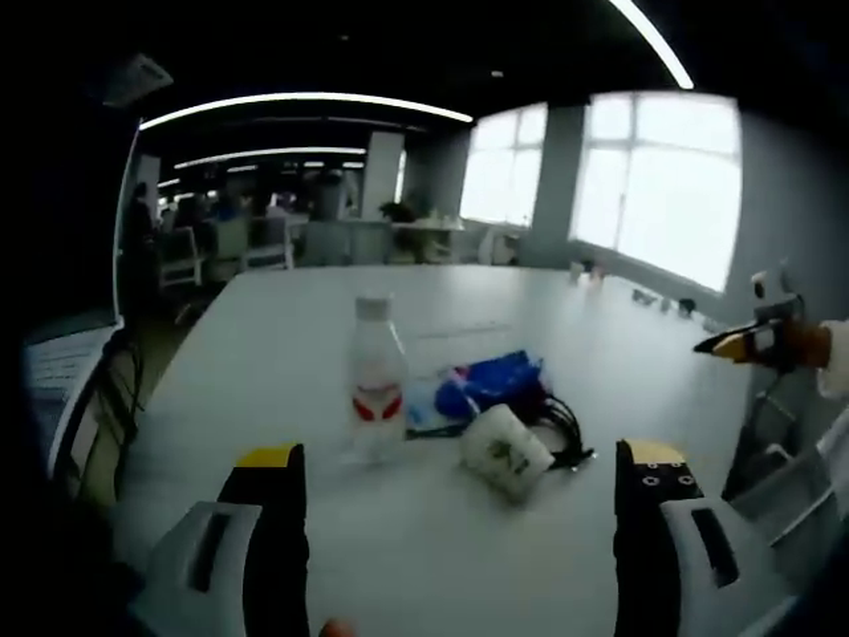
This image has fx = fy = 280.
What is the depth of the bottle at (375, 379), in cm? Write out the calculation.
True size ≈ 4.8 cm
Endpoints: (350, 379), (405, 379)
Size in pixels = 405 - 350 = 55 px
Distance = focal length × true size / size in pixels = 280 × 4.8 / 55 = 24.4 cm
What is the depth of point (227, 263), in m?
3.45
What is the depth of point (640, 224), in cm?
203.3
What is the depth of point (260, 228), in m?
1.89
